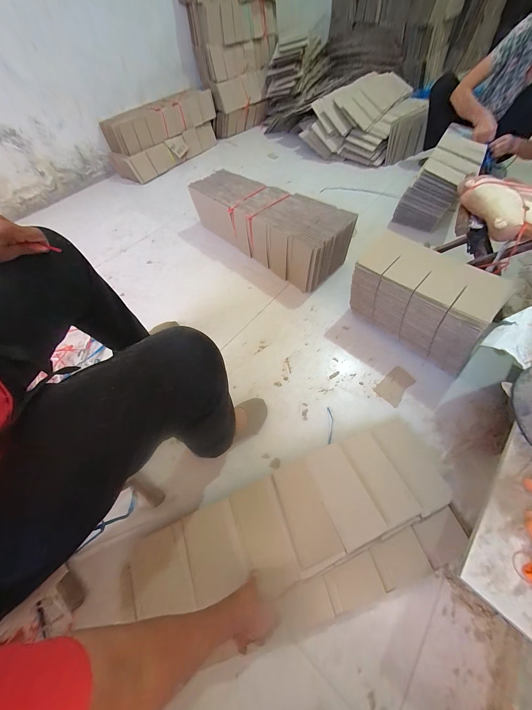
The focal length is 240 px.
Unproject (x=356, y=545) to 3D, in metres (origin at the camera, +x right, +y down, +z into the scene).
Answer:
(0.186, 0.393, 0.498)

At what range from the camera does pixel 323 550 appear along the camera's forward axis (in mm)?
500

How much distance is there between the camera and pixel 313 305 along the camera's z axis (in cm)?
91.9

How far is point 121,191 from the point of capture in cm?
139.8

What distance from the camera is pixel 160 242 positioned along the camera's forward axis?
3.784ft

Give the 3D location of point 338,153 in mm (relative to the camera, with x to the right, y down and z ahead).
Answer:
(443, -1227, 1473)

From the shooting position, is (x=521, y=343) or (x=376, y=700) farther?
(x=521, y=343)

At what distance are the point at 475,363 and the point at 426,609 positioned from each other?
0.636 meters

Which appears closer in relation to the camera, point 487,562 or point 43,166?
point 487,562

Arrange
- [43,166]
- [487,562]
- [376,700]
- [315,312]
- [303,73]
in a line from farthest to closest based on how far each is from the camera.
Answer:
[303,73]
[43,166]
[315,312]
[376,700]
[487,562]

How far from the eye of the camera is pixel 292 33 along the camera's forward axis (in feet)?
4.734

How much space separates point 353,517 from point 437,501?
20.8 cm

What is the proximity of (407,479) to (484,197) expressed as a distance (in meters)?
0.796

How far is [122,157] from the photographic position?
1.355 metres

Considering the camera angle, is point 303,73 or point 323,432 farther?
point 303,73

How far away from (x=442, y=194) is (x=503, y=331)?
0.745m

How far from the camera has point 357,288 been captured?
76.8 centimetres

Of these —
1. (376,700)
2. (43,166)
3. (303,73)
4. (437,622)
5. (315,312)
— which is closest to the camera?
(376,700)

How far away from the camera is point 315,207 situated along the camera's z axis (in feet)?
2.943

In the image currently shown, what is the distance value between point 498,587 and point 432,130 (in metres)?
1.870

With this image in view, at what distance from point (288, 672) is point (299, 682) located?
0.077 feet

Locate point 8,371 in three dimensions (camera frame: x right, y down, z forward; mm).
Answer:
(-336, 22, 316)

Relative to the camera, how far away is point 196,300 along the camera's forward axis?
102.1cm
